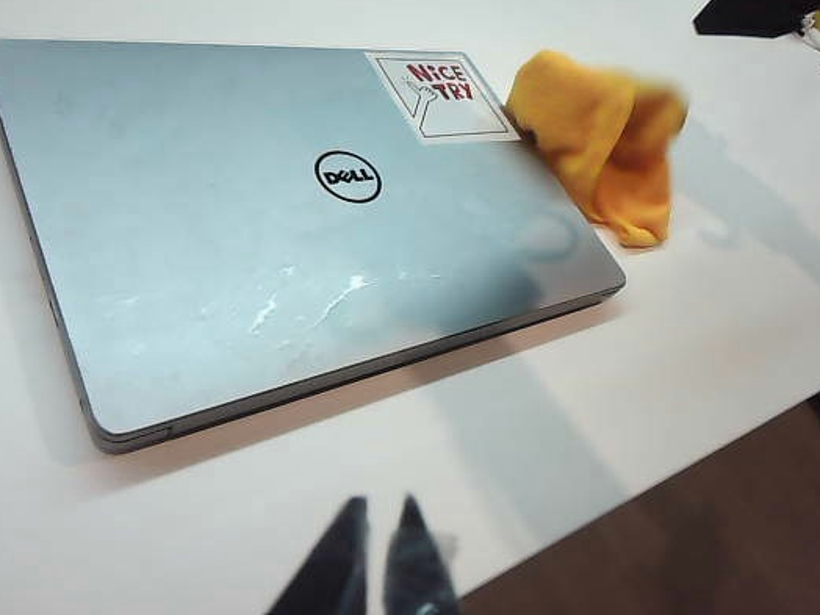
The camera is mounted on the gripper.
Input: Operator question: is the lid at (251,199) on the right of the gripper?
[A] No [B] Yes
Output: [A]
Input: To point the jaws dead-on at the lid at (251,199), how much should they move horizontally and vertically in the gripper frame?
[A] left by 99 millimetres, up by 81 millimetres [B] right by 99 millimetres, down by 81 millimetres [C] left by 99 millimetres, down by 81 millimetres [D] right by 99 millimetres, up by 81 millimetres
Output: [C]
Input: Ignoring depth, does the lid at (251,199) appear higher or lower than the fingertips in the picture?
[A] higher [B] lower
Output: [A]
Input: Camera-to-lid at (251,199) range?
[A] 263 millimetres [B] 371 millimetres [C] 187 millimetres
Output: [B]
